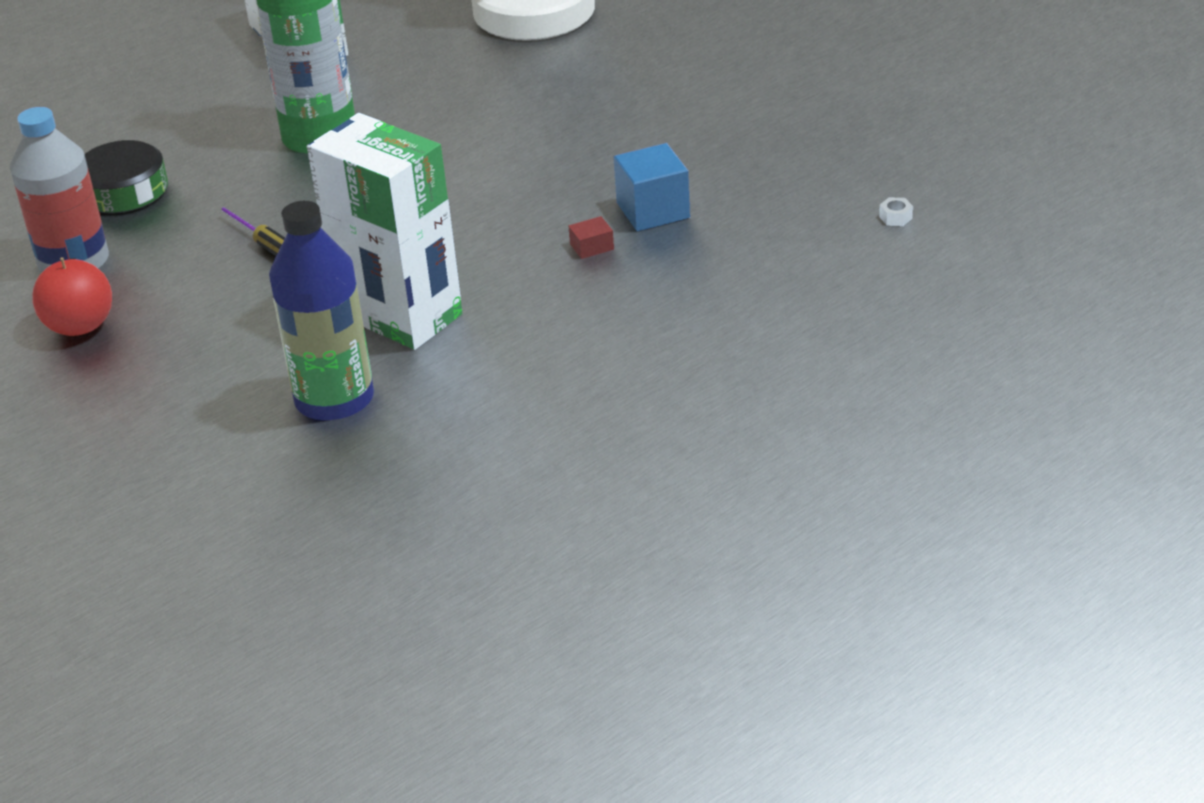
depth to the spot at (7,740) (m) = 1.42
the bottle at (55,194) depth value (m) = 1.81
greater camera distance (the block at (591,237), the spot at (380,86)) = spot at (380,86)
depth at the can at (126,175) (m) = 1.93
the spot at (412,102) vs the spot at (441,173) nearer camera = spot at (441,173)
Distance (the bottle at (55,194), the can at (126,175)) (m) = 0.13
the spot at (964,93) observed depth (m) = 2.02
